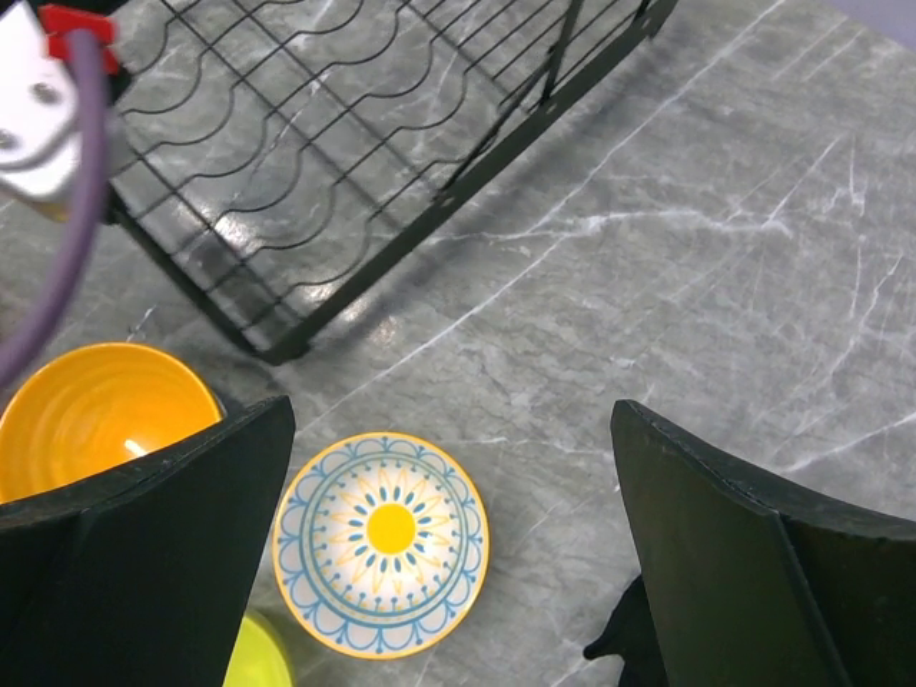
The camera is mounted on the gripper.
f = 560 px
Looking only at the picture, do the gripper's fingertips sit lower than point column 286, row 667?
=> No.
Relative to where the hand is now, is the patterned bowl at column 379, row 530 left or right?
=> Left.
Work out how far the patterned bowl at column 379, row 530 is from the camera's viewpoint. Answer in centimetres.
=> About 36.2 centimeters.
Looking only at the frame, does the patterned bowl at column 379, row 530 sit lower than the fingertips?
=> Yes.
